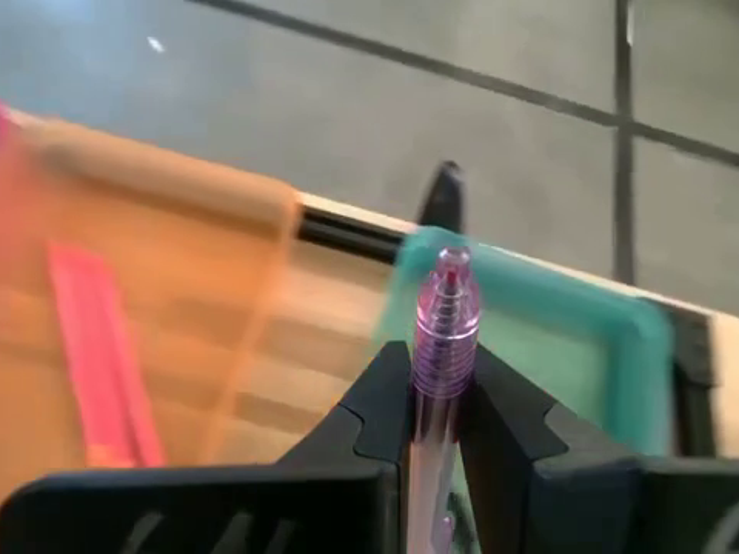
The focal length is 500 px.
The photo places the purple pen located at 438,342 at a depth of 0.082 meters.
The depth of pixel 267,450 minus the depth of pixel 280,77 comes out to -1.322 meters.
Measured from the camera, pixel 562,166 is 1.655 meters away.
